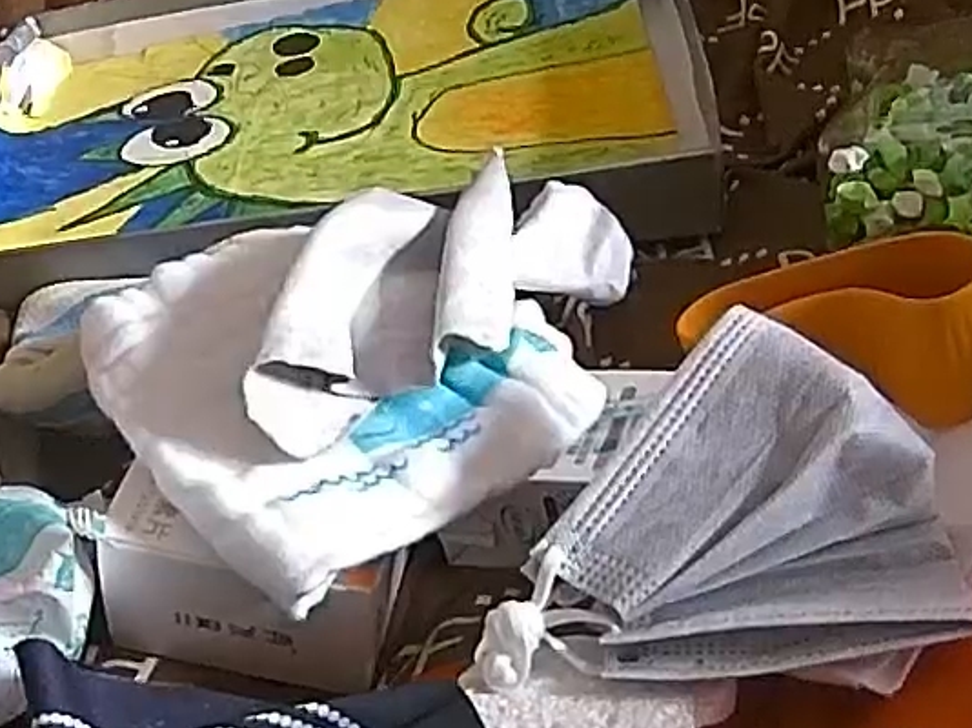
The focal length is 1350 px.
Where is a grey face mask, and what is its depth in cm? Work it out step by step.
Position in the image: (763, 532)
Edge pixels: (683, 366), (734, 675)
Apparent size = sqrt((734 - 683)**2 + (675 - 366)**2) = 313 px
True size ~ 7.5 cm
Depth = focal length * true size / apparent size = 1350 * 7.5 / 313 = 32.3 cm
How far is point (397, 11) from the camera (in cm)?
70.4
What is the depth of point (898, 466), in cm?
30.4
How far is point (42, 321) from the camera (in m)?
0.526
